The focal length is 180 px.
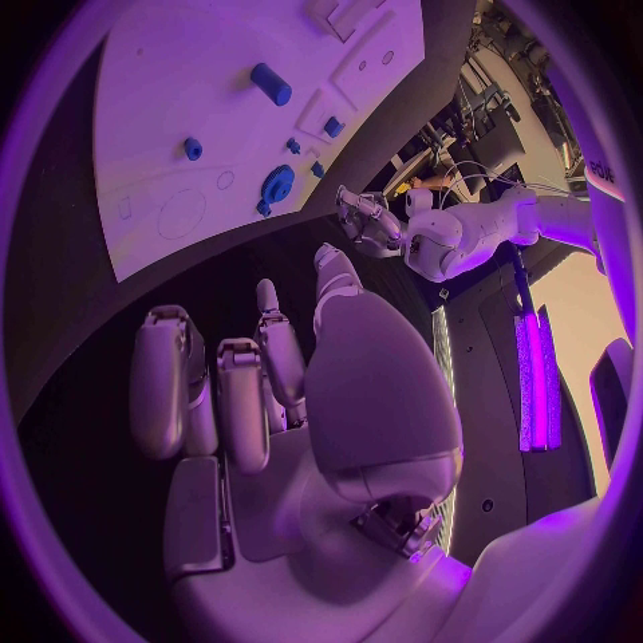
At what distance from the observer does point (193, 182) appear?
144mm

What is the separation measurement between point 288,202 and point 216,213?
0.179m

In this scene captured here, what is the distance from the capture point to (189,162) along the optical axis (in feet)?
0.381

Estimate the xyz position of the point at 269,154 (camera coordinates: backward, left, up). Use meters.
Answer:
(-0.199, 0.062, 0.179)

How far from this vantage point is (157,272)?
196 mm

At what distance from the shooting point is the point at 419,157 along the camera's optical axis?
109.2 cm

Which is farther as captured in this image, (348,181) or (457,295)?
(457,295)

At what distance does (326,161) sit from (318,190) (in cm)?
10.3

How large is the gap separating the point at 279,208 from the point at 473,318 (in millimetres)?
2177

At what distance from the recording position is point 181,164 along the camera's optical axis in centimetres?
11.0

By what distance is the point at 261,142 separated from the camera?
0.171 m

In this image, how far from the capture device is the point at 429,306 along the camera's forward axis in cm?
230.9

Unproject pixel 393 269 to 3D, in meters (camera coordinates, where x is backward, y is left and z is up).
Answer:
(-1.919, -0.874, 0.468)

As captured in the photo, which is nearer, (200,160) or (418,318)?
(200,160)

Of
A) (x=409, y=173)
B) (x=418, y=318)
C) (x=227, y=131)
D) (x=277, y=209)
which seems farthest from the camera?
(x=418, y=318)

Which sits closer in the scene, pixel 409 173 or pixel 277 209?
pixel 277 209

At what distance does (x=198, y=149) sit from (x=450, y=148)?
1566 millimetres

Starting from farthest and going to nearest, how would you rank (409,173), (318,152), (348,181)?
(409,173), (348,181), (318,152)

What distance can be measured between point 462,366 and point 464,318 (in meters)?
0.598

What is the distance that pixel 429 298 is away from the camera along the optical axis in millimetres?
2264

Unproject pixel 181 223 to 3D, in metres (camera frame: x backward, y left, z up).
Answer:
(-0.171, 0.164, 0.095)

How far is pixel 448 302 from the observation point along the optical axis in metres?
2.110

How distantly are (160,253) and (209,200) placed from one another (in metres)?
0.085
